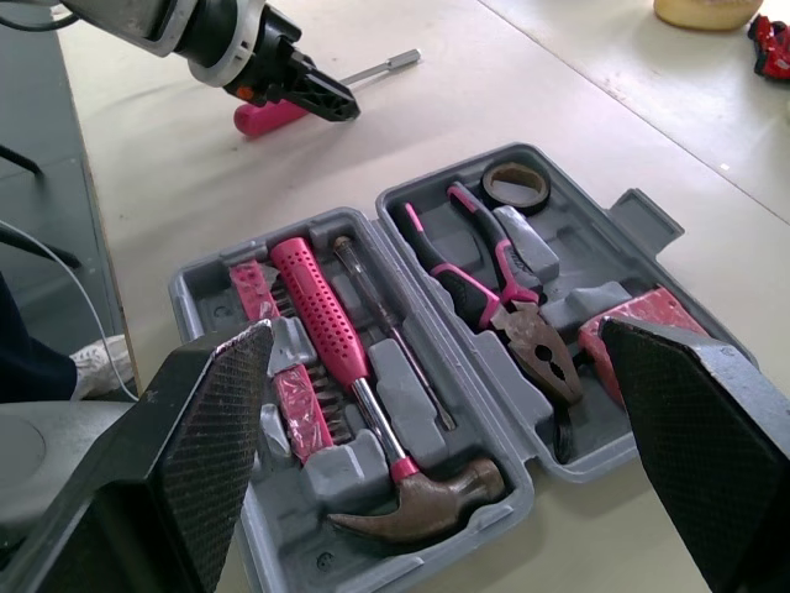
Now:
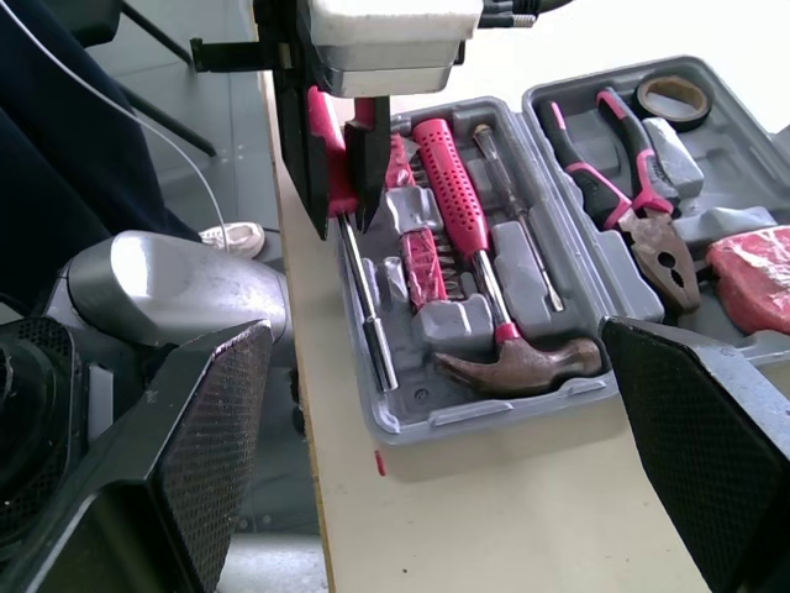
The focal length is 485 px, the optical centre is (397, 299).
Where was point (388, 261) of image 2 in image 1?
[262, 411]
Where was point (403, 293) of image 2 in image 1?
[283, 447]
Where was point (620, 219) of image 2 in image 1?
[492, 317]
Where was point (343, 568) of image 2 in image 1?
out of view
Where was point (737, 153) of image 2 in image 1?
[582, 229]
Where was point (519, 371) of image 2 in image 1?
[422, 514]
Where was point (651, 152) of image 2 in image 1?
[507, 242]
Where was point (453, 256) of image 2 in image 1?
[332, 389]
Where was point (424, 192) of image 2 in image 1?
[290, 322]
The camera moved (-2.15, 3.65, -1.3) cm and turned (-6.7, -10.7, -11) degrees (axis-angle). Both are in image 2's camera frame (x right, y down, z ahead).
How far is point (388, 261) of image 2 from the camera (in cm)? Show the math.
Match in image 1: (262, 411)
Lens distortion: small
Corrected for the turn = (262, 411) rotated by (6.7, 10.7, 11) degrees = (344, 332)
Parallax in y = 332 - 261 = 71 px
Pixels from centre = 332 - 299 = 33 px
Depth = (focal length * move down - pixels from centre * move ahead) / parallax = (485 * 3.65 - 33 * (-1.3)) / 71 = (1770.25 - (-42.9)) / 71 = 1813.15 / 71 = 25.5 cm
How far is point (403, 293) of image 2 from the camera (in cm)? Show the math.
Match in image 1: (283, 447)
Lens distortion: small
Corrected for the turn = (283, 447) rotated by (6.7, 10.7, 11) degrees = (358, 369)
Parallax in y = 369 - 293 = 76 px
Pixels from centre = 369 - 299 = 70 px
Depth = (focal length * move down - pixels from centre * move ahead) / parallax = (485 * 3.65 - 70 * (-1.3)) / 76 = (1770.25 - (-91)) / 76 = 1861.25 / 76 = 24.5 cm
